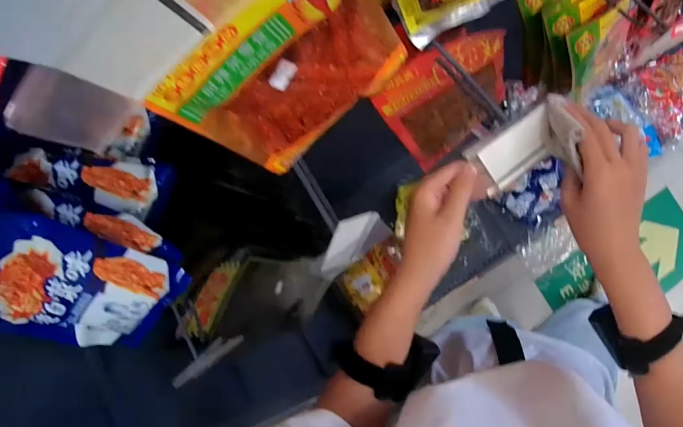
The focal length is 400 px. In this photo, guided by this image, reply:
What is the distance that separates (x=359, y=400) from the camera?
0.317 meters

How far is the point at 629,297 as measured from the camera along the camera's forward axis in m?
0.252

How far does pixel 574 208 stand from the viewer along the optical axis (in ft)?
0.935

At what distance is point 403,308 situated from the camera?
0.320m

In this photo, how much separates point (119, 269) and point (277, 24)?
0.226m

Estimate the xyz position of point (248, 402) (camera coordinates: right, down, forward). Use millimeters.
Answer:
(-204, 366, 730)

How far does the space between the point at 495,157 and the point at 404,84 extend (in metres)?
0.150

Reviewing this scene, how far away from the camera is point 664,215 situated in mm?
994

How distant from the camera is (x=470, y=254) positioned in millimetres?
1081

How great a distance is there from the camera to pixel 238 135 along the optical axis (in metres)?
0.301

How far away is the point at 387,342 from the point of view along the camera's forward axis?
1.057 ft

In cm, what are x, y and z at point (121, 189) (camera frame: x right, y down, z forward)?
(-21.0, -3.0, 33.7)

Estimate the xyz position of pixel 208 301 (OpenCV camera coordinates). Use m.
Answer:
(-0.181, 0.109, 0.506)

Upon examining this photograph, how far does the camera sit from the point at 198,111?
0.877ft

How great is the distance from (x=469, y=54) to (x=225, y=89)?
28.1cm
